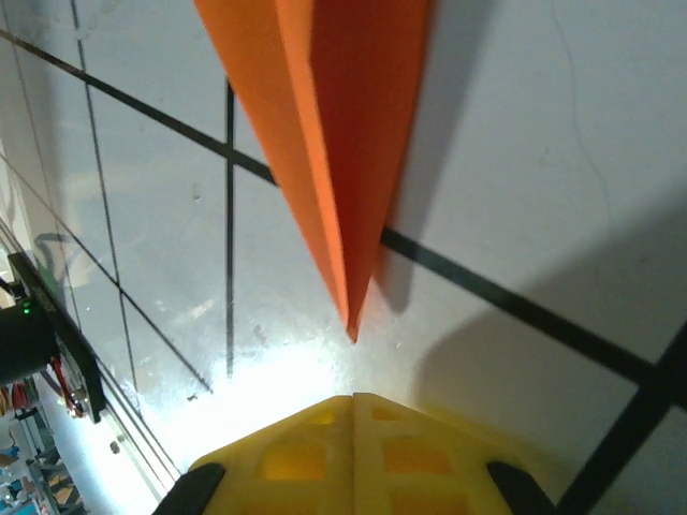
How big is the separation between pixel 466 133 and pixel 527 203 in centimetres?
1.4

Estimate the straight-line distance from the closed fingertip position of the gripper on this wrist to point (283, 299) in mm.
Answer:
36

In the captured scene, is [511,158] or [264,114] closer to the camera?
[511,158]

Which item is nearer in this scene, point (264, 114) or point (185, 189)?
point (264, 114)

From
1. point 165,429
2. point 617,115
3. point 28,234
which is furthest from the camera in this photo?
point 28,234

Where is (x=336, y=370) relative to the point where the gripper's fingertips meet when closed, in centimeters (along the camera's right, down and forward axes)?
(-0.4, -0.7, 1.2)

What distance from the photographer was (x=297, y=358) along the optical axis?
4.57 inches

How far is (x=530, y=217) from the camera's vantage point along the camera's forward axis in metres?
0.06

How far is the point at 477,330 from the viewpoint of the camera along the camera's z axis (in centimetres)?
7.3

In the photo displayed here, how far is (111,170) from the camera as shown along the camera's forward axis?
174 millimetres

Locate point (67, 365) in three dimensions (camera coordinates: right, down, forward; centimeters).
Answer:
(-23.5, 8.8, 35.7)

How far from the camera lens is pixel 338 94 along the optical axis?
2.55 inches

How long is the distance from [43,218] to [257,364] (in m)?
0.25

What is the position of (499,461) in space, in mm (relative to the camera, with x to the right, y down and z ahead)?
(23, 30, 63)

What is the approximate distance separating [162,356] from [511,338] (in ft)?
0.57

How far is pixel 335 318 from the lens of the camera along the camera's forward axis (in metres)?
0.10

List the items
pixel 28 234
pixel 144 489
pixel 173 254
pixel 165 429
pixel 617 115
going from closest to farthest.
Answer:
pixel 617 115, pixel 173 254, pixel 165 429, pixel 144 489, pixel 28 234

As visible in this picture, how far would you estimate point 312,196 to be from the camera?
84 millimetres

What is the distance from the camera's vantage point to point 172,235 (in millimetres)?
150

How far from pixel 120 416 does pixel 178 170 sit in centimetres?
25.9

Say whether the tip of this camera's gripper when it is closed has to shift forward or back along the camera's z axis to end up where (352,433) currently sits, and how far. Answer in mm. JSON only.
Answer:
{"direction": "back", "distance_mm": 21}

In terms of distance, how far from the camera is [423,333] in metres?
0.08

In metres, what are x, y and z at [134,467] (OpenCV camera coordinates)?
(-0.163, 0.160, 0.327)

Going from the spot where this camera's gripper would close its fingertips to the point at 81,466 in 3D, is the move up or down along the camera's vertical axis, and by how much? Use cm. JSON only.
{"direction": "down", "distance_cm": 26.0}

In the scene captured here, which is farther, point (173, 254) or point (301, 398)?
point (173, 254)

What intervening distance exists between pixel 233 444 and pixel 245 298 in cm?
6.1

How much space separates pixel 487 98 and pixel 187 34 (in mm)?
84
